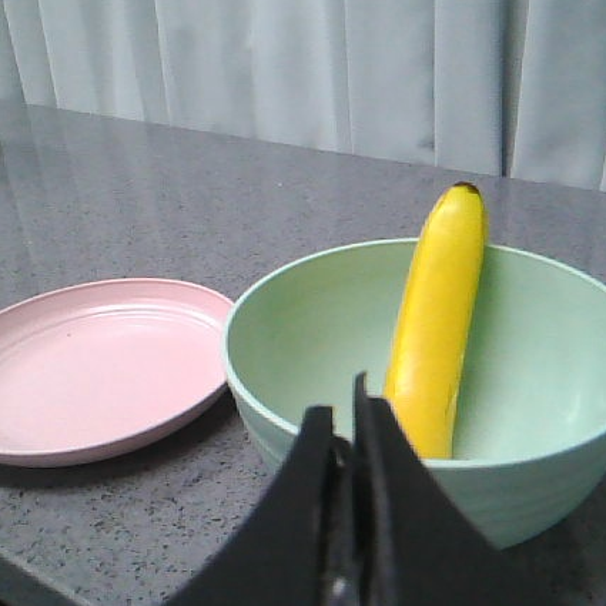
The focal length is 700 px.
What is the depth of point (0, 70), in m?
1.23
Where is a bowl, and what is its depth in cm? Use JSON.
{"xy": [558, 377], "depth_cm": 38.3}
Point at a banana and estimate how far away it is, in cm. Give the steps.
Pixel: (444, 277)
Opposite edges: (399, 312), (469, 324)
Span in pixels = √((469 − 399)² + (324 − 312)²) = 71 px
Actual span ≈ 3.8 cm
Distance from the camera = focal length × actual span ÷ span in pixels = 700 × 3.8 ÷ 71 = 37.5 cm
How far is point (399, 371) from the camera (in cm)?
36.9
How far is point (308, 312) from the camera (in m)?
0.40
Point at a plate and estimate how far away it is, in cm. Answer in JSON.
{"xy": [79, 374], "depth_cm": 47.0}
